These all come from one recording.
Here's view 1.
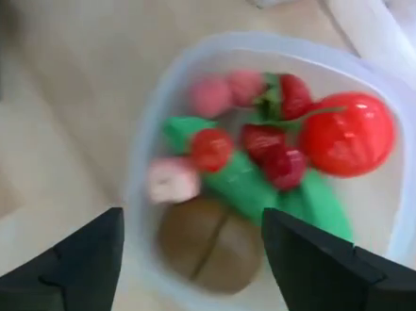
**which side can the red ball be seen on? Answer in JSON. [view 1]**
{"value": "right"}

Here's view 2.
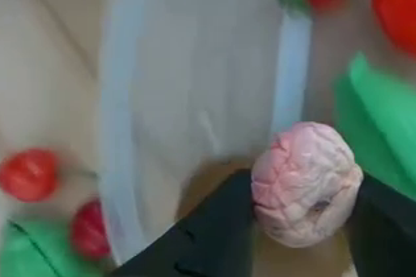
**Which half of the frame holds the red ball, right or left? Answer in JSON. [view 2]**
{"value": "left"}

